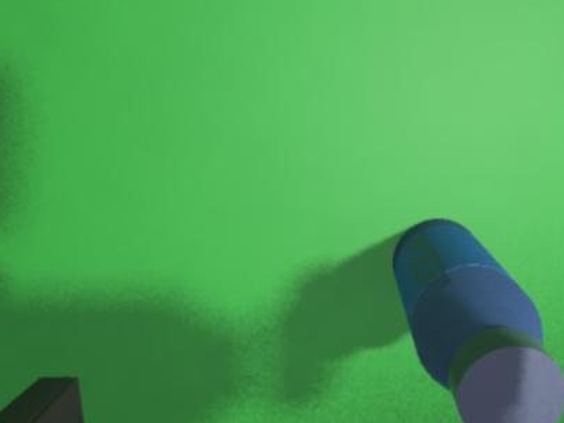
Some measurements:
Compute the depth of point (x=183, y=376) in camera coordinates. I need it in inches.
Around 12.0 inches.
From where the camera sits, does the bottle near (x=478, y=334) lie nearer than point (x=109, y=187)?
Yes.
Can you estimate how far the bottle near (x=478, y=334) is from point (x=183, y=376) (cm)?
Around 18.6 centimetres.
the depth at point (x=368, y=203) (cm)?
Around 27.7 centimetres.
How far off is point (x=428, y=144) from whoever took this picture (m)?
Around 0.268 metres.
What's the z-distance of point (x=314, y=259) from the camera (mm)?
Around 285 millimetres.
